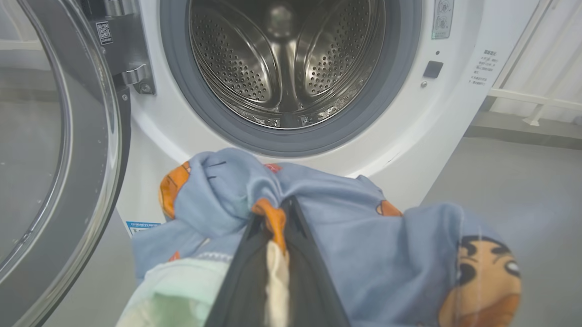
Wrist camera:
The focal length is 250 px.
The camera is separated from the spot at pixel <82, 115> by 7.3 in.
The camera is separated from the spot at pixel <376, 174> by 16.8 in.
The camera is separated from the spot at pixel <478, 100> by 14.2 in.
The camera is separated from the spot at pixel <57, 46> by 6.3 in.
